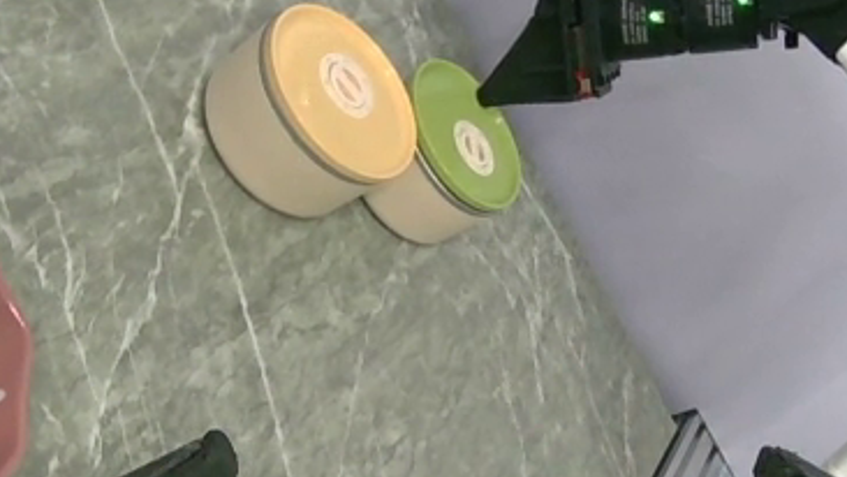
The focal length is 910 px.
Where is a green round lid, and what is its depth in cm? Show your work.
Location: (466, 140)
Edge pixels: (415, 76), (512, 202)
Span in pixels = √((512 − 415)² + (202 − 76)²) = 159 px
True span ≈ 11.2 cm
Depth = focal length × true span ÷ span in pixels = 910 × 11.2 ÷ 159 = 64.1 cm
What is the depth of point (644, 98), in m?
0.840
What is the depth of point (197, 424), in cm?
47.7
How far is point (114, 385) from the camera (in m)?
0.445
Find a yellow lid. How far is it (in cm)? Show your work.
Location: (341, 96)
Edge pixels: (290, 7), (389, 177)
Span in pixels = √((389 − 290)² + (177 − 7)²) = 197 px
True span ≈ 11.3 cm
Depth = focal length × true span ÷ span in pixels = 910 × 11.3 ÷ 197 = 52.2 cm
